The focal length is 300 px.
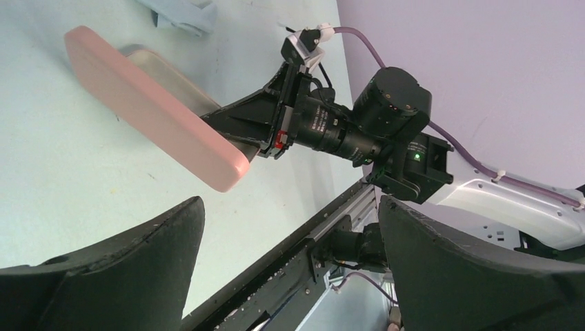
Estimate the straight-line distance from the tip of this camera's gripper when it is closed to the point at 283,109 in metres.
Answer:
0.18

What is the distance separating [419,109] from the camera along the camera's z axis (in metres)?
0.28

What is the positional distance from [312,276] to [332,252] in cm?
7.4

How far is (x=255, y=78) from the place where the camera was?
1.563 ft

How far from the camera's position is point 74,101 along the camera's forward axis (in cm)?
26.4

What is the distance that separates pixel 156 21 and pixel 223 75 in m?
0.11

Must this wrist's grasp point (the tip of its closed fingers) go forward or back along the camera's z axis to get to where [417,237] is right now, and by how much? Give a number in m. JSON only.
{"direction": "back", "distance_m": 0.048}

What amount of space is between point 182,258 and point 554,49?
0.81 meters

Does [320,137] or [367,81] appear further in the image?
[367,81]

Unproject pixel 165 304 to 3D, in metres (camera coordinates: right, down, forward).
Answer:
(-0.045, 0.048, 0.103)

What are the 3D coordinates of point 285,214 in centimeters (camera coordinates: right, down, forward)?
(-1.5, 8.5, 52.2)

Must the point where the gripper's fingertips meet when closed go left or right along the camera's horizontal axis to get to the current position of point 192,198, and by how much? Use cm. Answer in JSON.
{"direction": "left", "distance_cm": 4.5}

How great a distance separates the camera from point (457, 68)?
70.5cm

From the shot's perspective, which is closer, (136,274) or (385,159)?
(136,274)

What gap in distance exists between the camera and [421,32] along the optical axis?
2.382 ft

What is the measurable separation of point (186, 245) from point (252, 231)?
33.5 centimetres

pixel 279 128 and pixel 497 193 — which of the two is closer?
pixel 279 128

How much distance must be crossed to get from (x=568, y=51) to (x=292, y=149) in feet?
1.96

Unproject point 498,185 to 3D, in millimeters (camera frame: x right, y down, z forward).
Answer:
(234, 22, 336)

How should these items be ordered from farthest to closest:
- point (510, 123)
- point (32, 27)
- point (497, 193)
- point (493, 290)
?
1. point (510, 123)
2. point (497, 193)
3. point (32, 27)
4. point (493, 290)

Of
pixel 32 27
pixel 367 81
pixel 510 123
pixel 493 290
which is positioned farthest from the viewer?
pixel 367 81

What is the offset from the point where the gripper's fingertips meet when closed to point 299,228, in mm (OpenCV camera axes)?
(12, 100, 415)

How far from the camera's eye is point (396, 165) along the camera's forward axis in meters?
0.33

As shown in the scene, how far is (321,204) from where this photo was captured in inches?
24.90

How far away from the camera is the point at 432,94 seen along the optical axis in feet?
2.45

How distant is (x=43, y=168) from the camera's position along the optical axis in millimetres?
243

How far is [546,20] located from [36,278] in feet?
2.79
